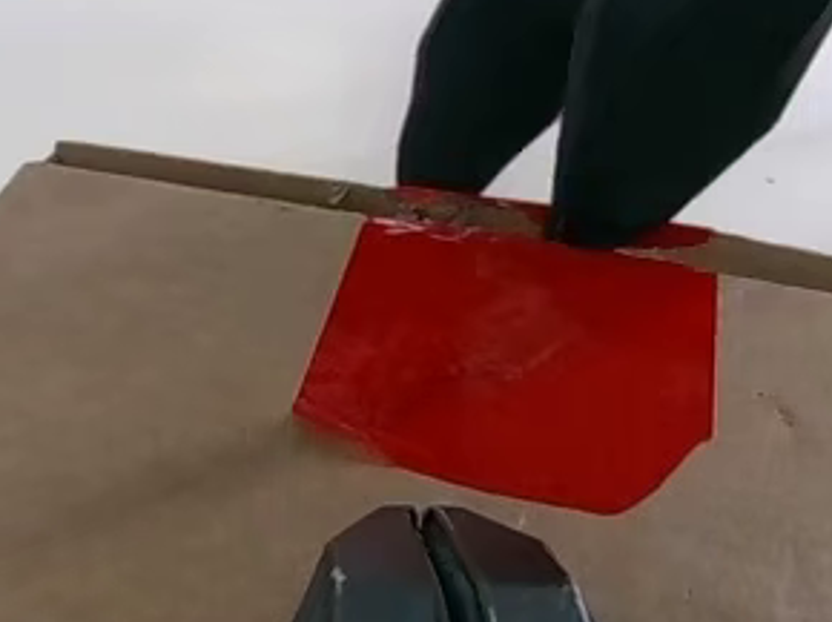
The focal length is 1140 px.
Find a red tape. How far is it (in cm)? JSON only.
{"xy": [506, 365], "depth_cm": 12.4}
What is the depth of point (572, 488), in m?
0.112
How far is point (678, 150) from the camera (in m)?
0.136
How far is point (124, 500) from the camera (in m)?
0.111
